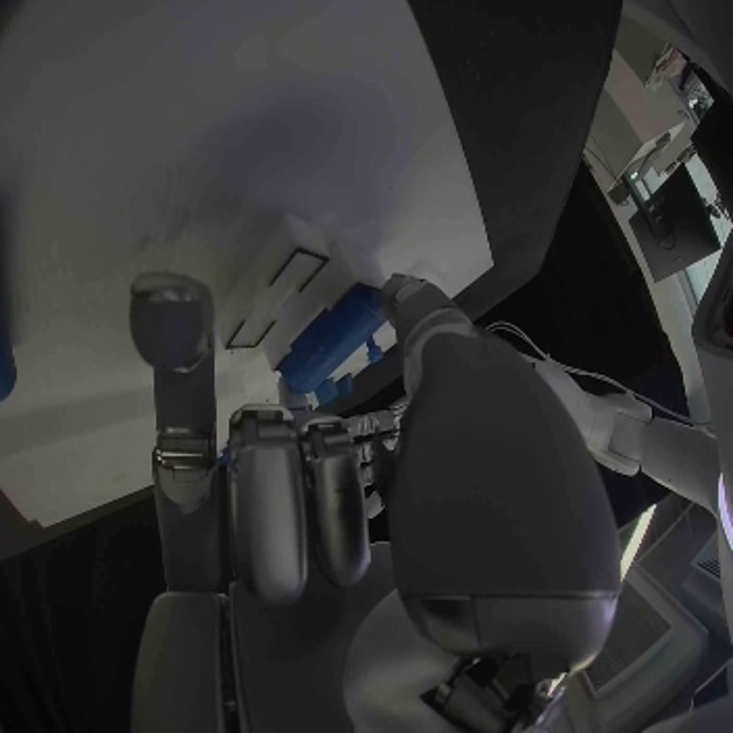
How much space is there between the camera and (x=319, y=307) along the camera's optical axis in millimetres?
136

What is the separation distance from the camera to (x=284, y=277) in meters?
0.105

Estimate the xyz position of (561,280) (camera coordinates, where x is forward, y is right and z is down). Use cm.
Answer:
(102.8, 84.1, -31.0)

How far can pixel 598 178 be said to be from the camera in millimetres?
969

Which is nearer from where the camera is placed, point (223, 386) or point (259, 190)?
point (259, 190)

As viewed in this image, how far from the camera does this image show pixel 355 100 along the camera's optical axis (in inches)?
2.81

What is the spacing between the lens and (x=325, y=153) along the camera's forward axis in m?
0.083

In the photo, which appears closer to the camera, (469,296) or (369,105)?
(369,105)

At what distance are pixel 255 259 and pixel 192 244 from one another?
2.8 cm

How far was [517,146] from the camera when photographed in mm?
131

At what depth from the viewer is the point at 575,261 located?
0.997m

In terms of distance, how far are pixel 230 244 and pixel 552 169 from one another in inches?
9.20

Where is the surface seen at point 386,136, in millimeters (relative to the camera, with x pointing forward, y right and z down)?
(89, 7, -67)

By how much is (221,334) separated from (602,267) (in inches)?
55.71

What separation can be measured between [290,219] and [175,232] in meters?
0.042

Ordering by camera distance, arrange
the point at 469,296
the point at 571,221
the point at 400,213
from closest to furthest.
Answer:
the point at 400,213 < the point at 469,296 < the point at 571,221

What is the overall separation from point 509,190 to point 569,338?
1.139m

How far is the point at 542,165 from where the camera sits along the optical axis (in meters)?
0.163

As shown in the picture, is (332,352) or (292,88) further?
(332,352)

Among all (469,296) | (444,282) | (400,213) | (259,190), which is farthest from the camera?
(469,296)

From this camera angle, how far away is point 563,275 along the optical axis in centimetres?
102.4

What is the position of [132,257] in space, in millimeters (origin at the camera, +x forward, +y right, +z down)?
(66, -71, -28)

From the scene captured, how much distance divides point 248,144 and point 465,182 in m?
0.118
